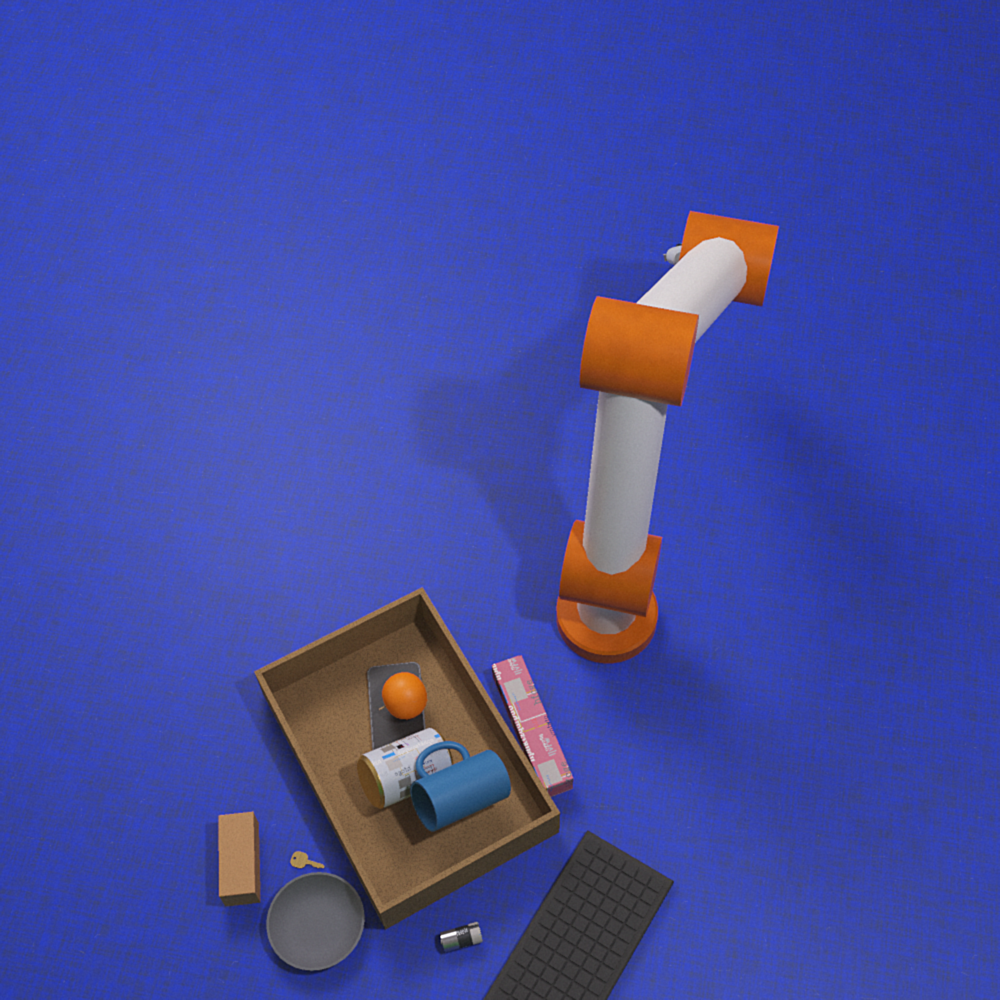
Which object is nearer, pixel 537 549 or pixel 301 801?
pixel 301 801

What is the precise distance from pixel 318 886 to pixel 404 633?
0.38 metres

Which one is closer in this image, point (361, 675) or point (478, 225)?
point (361, 675)

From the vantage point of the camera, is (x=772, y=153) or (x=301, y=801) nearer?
(x=301, y=801)

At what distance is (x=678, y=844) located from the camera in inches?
76.38

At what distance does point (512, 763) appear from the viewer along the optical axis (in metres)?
2.00

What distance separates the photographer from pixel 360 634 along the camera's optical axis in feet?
6.76

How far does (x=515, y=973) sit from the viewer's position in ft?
6.04

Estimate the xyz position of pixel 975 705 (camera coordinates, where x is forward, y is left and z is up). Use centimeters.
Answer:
(203.3, -65.8, -28.4)

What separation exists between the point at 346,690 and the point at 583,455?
0.52m

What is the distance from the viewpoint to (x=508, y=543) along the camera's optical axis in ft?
7.17

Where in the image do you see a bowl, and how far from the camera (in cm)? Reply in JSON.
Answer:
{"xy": [315, 921], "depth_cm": 189.4}

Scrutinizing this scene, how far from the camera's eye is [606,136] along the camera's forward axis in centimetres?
261.7

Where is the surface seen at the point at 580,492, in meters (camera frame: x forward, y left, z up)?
(2.229, -0.122, 0.011)

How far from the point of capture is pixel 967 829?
1942mm

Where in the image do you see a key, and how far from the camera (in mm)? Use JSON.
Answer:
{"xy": [303, 861], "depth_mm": 1936}

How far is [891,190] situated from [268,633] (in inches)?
51.64

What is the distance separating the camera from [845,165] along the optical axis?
8.423ft

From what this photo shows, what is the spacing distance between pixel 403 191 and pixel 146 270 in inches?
18.15
